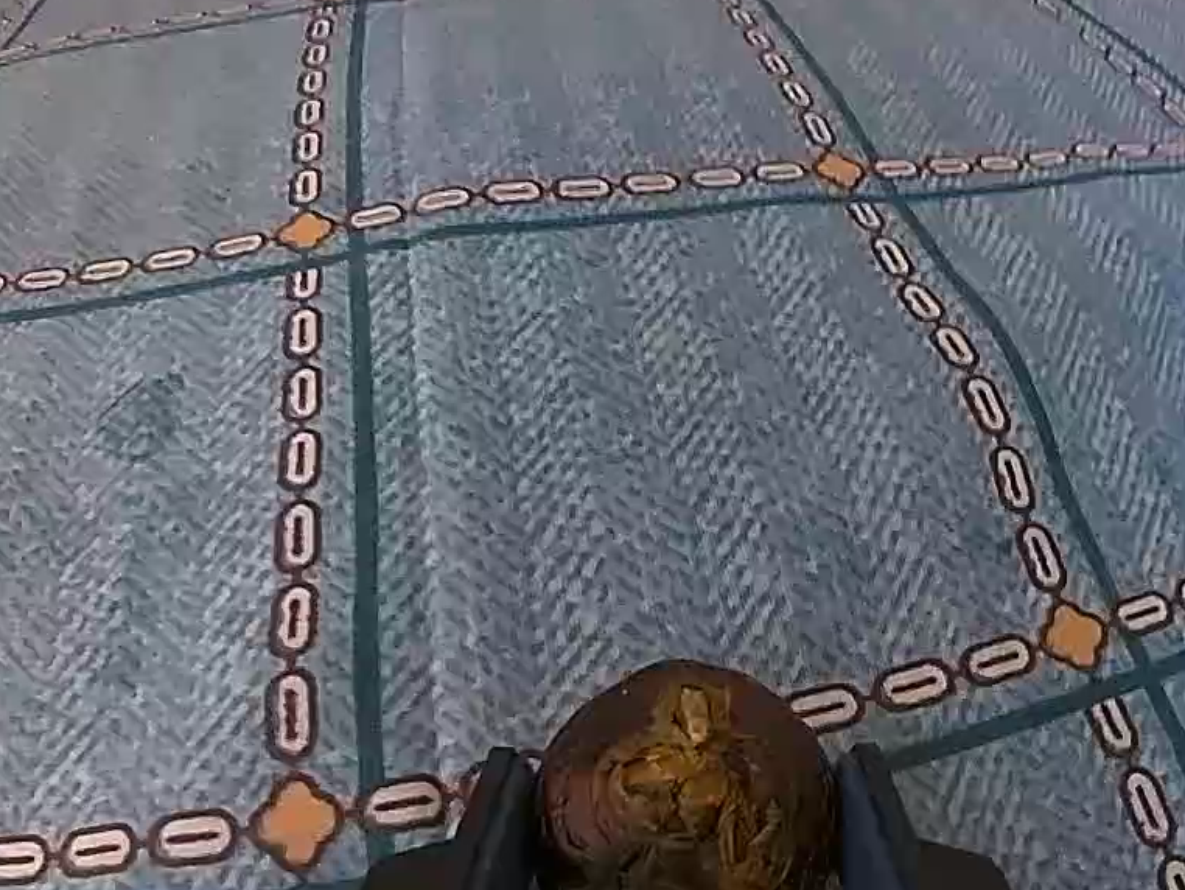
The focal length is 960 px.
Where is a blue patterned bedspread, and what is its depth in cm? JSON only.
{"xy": [24, 508], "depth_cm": 14.1}
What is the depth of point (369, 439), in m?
0.160
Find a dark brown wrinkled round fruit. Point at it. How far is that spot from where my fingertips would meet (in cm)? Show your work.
Where the fingertips would meet: at (682, 777), depth ≈ 13.1 cm
Dark brown wrinkled round fruit: at (689, 831), depth ≈ 10.4 cm
Forward = object depth - fingertip depth = 10.4 - 13.1 = -2.7 cm
Right of the fingertips ≈ 0.1 cm
Down from the fingertips ≈ -0.1 cm
Distance = sqrt(forward^2 + right^2 + down^2) = sqrt((-2.7)^2 + 0.1^2 + (-0.1)^2) = 2.7 cm
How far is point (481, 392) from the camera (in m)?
0.168
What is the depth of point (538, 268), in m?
0.189
